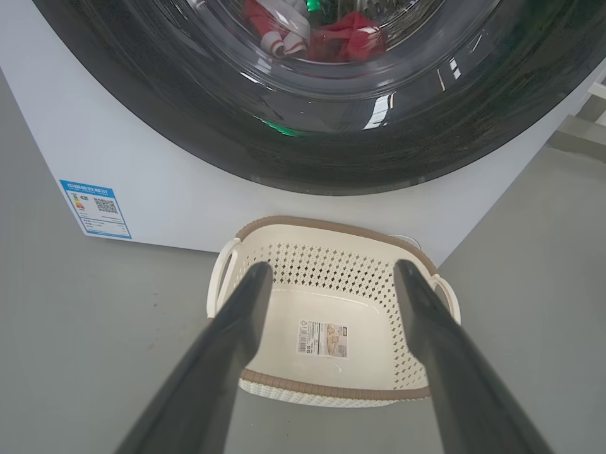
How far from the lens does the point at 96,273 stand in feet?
1.62

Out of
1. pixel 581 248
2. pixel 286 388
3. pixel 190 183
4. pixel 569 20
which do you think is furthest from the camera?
pixel 581 248

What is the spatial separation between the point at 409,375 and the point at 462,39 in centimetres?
40.0

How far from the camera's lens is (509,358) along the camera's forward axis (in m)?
0.50

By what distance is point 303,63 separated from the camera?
35.2cm

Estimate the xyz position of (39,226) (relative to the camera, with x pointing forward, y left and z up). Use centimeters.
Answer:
(53.0, 43.1, 0.1)

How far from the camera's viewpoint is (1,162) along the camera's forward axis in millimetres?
601

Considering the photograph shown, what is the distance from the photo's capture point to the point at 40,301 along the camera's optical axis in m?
0.45

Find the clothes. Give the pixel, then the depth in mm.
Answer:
[358, 41], 338 mm

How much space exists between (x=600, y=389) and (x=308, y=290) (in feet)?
1.79

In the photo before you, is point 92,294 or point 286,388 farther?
point 92,294

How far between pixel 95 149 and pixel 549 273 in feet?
2.87

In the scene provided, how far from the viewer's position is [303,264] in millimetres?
498

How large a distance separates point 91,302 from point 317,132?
40.8 centimetres

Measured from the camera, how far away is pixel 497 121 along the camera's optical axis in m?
0.27

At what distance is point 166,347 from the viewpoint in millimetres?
438

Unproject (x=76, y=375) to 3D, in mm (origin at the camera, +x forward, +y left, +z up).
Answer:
(401, 280, -185)
